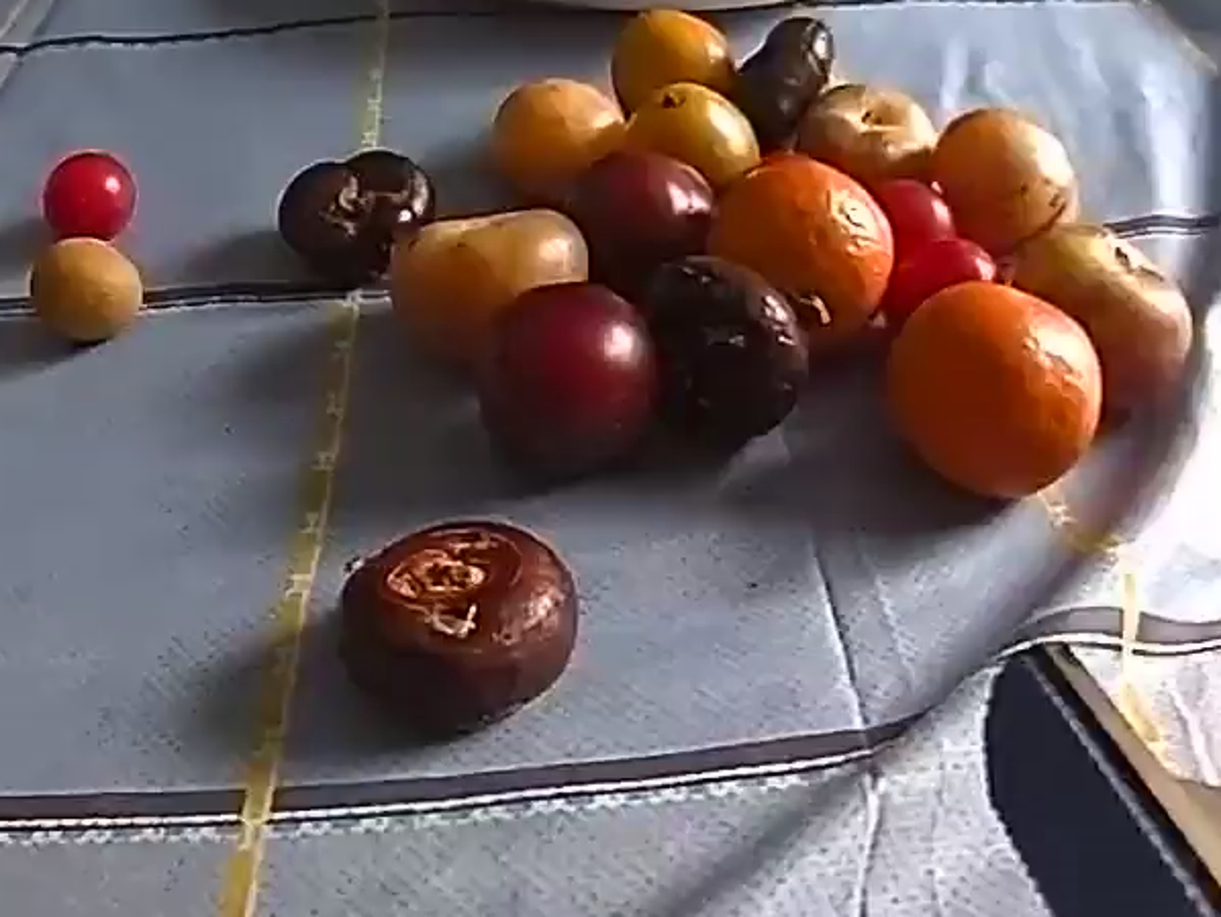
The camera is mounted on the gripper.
Which way would you flick the dark maroon fruit at pixel (462, 619), left or right from the camera's view, to shrink its gap to the small red fruit at pixel (86, 195)?
left

If a person looks straight into the lens, is the small red fruit at pixel (86, 195) on their right side relative to the dark maroon fruit at pixel (462, 619)?
yes

